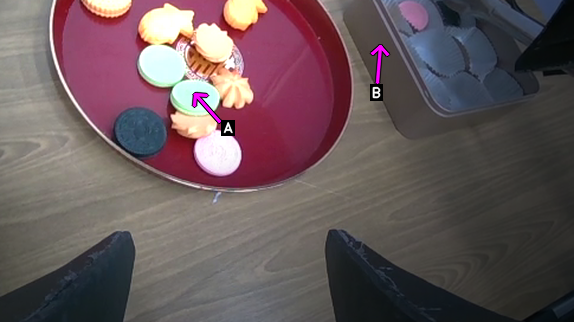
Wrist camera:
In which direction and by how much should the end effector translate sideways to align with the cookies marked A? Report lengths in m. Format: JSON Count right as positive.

{"right_m": -0.032}

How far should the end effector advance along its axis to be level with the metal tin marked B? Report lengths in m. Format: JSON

{"value_m": 0.364}

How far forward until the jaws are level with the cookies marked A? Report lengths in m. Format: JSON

{"value_m": 0.252}

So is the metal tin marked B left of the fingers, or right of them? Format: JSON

{"value": "right"}

